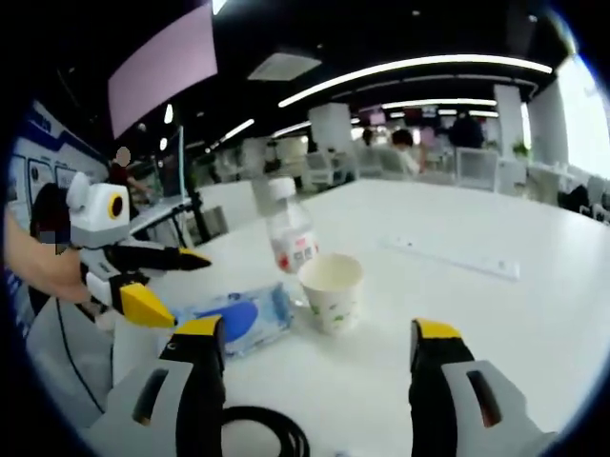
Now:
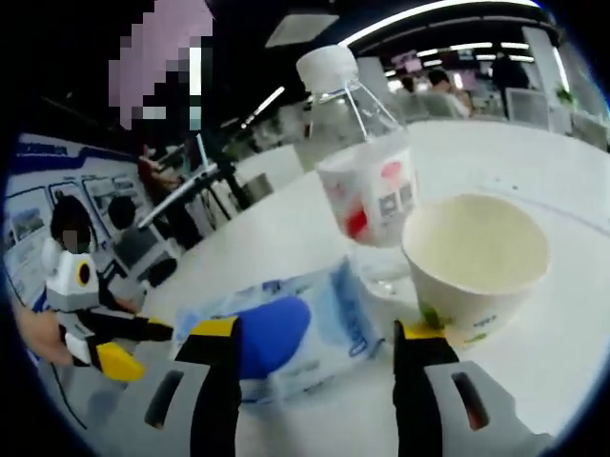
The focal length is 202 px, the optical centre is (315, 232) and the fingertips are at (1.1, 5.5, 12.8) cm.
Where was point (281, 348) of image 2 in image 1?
[241, 327]
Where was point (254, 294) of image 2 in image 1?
[222, 300]
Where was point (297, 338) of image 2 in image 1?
[250, 323]
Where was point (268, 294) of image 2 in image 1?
[232, 300]
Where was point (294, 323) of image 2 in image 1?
[249, 315]
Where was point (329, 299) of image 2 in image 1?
[269, 304]
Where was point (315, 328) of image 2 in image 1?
[261, 317]
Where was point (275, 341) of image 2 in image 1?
[238, 324]
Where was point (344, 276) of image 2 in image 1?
[278, 292]
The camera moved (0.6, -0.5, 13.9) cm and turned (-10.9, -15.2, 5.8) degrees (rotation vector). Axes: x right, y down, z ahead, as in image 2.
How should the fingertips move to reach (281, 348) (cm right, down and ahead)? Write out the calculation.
Same point in image 1: (241, 327)
Lens distortion: large, but it mostly cancels out here
With the camera's turn undone = (241, 327) rotated by (10.9, 15.2, -5.8) degrees = (307, 283)
Disparity in y = 283 - 348 = -65 px
Pixels from centre = 283 - 232 = 51 px
Depth = (focal length * move down - pixels from centre * move ahead) / disparity = (202 * (-0.5) - 51 * 13.9) / (-65) = (-101 - 708.9) / (-65) = -809.9 / (-65) = 12.5 cm
Right of the camera ≈ -2.4 cm
Down from the camera ≈ 8.3 cm
From the fingertips = (right, down, depth) - fingertips = (-2.4, 8.3, 12.5) - (1.1, 5.5, 12.8) = (-3.5, 2.8, -0.3) cm
Between the fingers? no
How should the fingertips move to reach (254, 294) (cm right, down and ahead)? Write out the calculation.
Same point in image 1: (222, 300)
Lens distortion: too large to triangulate
Depth by eye ≈ 20.5 cm
Right of the camera ≈ -6.6 cm
Down from the camera ≈ 6.7 cm
From the fingertips = (right, down, depth) - fingertips = (-6.6, 6.7, 20.5) - (1.1, 5.5, 12.8) = (-7.7, 1.2, 7.7) cm
Between the fingers? no
